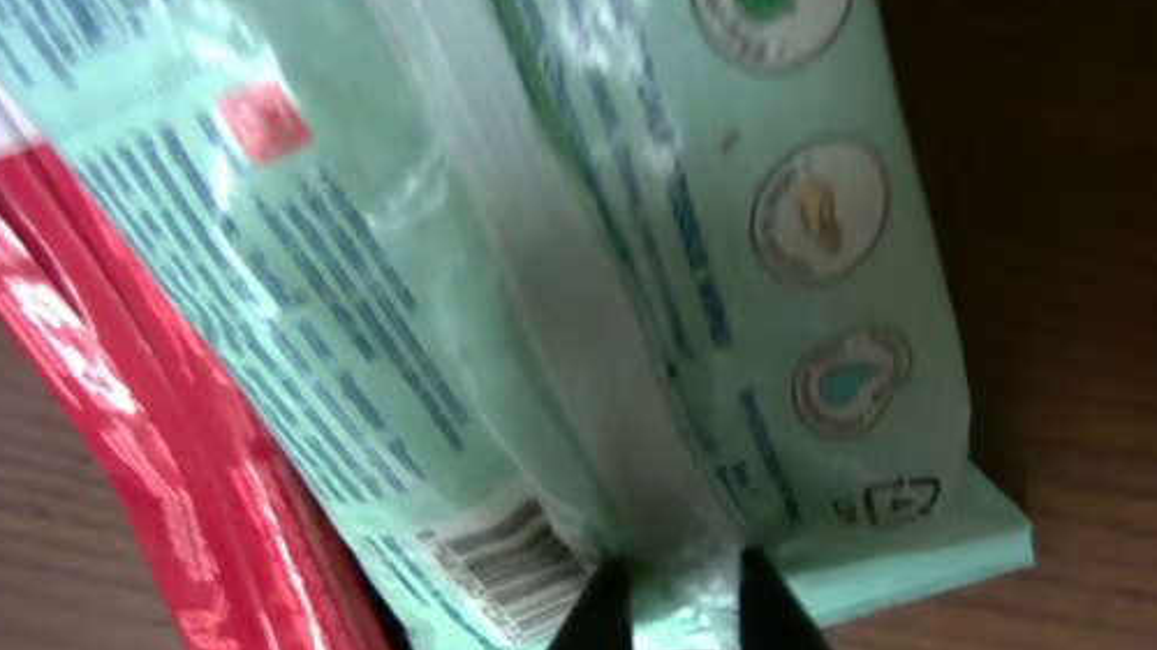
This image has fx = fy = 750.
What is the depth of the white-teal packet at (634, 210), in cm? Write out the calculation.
True span ≈ 6.7 cm
Edges: (205, 332), (904, 135)
Apparent span = √((904 - 205)² + (332 - 135)²) = 726 px
Depth = focal length · true span / apparent span = 750 · 6.7 / 726 = 6.9 cm
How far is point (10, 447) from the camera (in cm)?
10.2
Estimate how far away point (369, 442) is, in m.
0.076
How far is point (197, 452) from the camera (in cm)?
8.8
